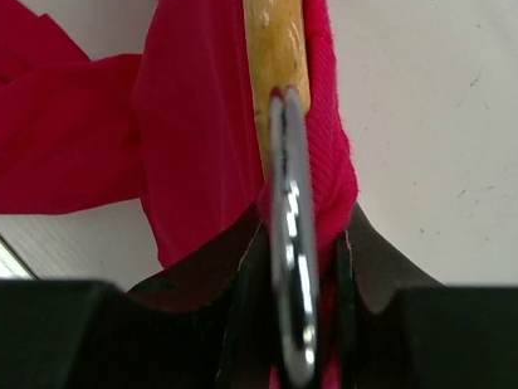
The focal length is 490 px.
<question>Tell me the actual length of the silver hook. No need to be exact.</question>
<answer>roughly 5 cm</answer>
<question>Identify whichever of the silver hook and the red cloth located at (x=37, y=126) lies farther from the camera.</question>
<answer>the red cloth</answer>
